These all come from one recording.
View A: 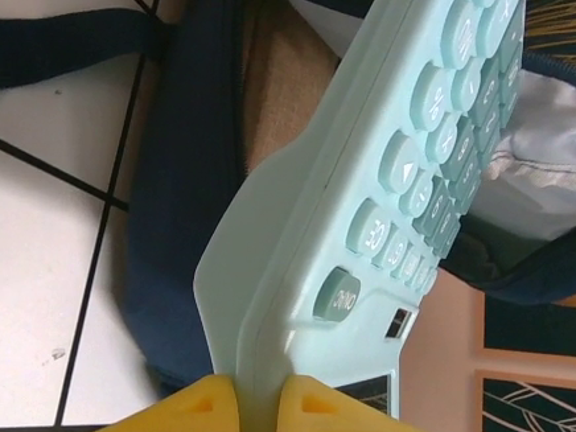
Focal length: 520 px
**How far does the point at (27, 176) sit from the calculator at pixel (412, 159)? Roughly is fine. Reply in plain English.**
Straight line: 15 centimeters.

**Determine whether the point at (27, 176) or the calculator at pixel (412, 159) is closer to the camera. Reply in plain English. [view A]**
The calculator at pixel (412, 159) is nearer.

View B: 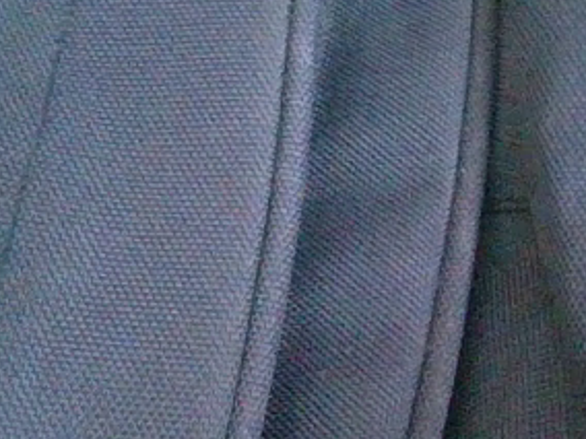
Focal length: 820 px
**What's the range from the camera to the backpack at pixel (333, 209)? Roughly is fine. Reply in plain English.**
The depth is 12 centimeters.

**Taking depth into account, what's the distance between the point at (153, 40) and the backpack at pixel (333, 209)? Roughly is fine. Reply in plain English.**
approx 3 centimeters

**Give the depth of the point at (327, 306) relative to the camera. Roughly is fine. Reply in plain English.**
Maybe 11 centimeters.

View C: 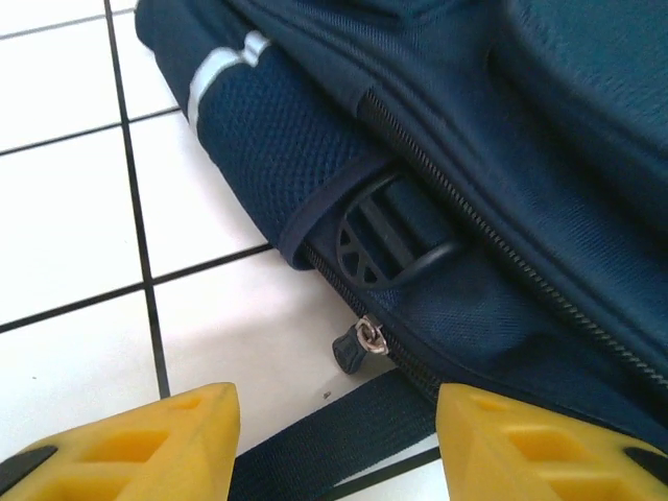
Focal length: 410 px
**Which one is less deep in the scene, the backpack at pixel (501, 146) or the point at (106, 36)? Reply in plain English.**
The backpack at pixel (501, 146), I think.

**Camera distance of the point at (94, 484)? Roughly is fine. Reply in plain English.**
The point at (94, 484) sits about 6 centimeters away.

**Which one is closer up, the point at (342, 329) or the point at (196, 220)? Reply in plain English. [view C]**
The point at (342, 329), I think.

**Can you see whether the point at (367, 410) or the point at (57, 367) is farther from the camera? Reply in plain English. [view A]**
I think the point at (57, 367).

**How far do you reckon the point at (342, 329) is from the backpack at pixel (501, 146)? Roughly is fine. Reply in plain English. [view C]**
Approximately 9 centimeters.

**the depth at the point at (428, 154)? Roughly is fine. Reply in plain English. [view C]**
Looks like 11 centimeters.

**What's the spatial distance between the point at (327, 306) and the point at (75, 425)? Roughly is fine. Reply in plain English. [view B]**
The distance is about 4 centimeters.

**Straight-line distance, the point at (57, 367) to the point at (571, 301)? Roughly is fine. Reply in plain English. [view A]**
Somewhere around 75 centimeters.

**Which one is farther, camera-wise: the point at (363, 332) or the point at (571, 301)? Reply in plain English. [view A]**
The point at (571, 301) is the farther one.

